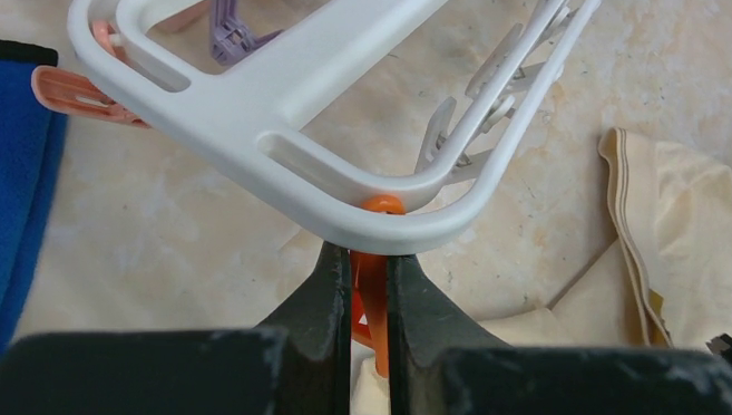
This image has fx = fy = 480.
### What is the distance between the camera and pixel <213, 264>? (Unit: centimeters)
approximately 24.8 cm

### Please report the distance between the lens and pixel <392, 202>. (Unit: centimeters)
approximately 11.8 cm

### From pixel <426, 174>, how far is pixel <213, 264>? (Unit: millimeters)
approximately 160 mm

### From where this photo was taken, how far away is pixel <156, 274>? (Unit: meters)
approximately 0.239 m

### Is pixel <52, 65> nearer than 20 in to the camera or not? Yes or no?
yes

